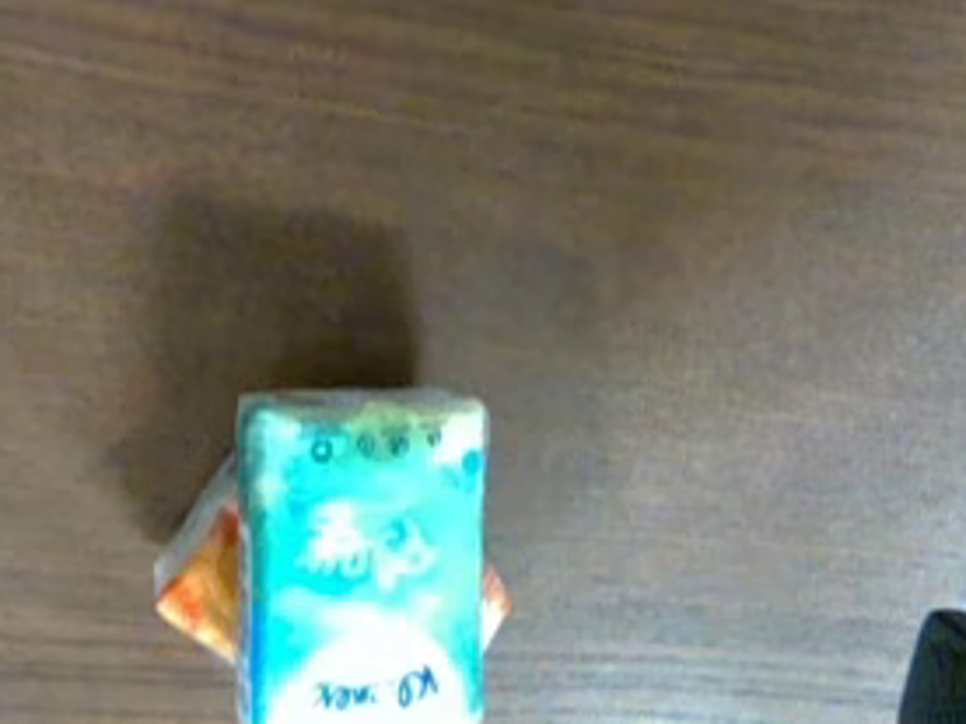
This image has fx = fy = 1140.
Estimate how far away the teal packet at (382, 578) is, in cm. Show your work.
Physical size ≈ 5.2 cm
Edges: (243, 578), (481, 578)
Apparent size = 481 - 243 = 238 px
Distance from the camera = focal length · physical size / apparent size = 1140 · 5.2 / 238 = 24.9 cm
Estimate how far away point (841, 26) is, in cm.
26.7
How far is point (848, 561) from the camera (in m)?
0.30
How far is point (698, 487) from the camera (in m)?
0.29
